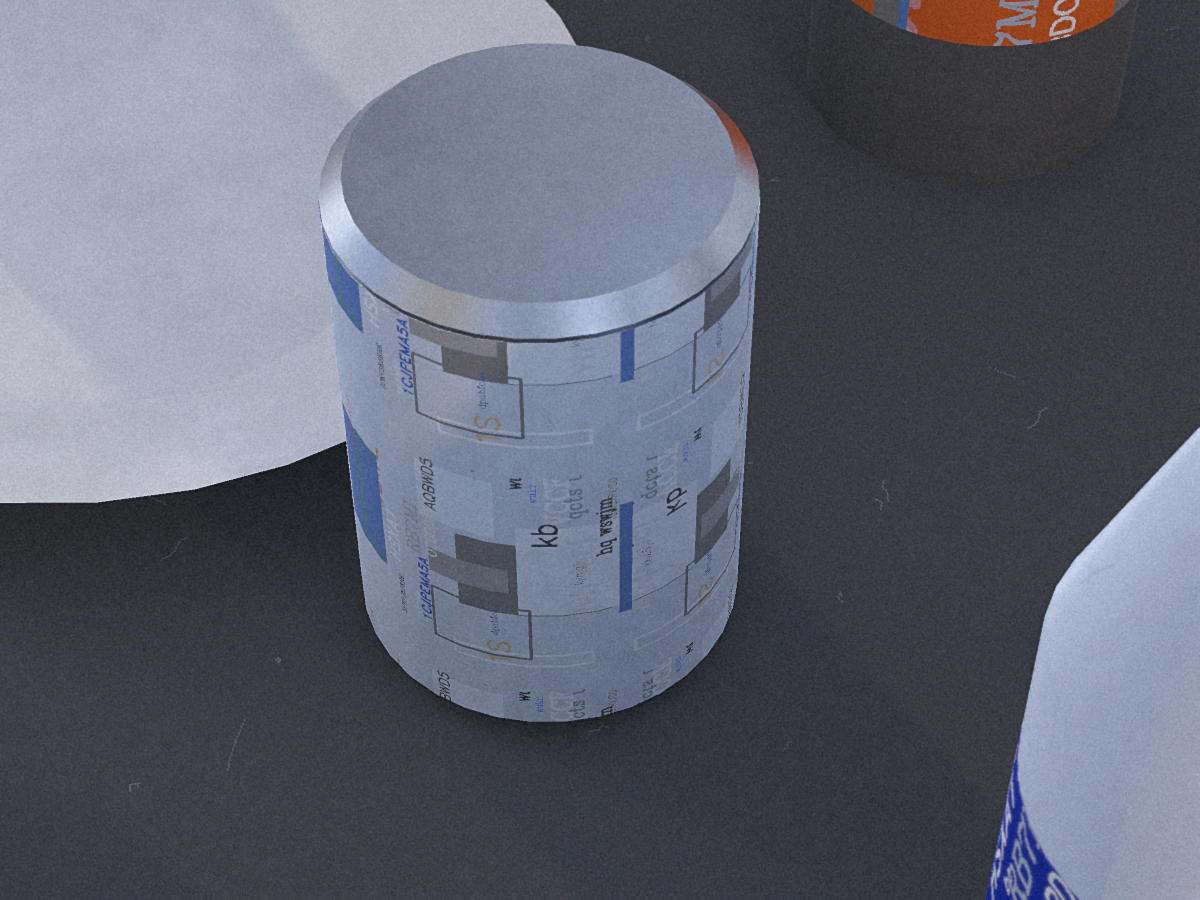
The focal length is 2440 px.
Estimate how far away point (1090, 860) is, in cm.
29.8
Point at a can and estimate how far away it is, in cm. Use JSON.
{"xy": [544, 374], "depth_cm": 39.1}
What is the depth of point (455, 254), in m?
0.39
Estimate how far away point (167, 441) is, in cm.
49.8
